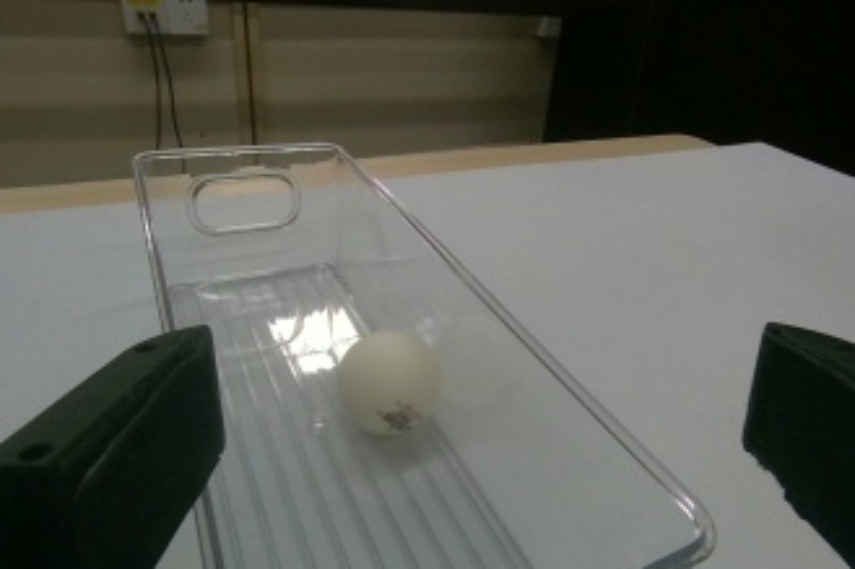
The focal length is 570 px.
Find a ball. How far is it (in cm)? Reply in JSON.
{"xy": [391, 383], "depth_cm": 21.0}
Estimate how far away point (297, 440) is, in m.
0.226
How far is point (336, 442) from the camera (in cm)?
22.7
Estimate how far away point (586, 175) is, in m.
0.510
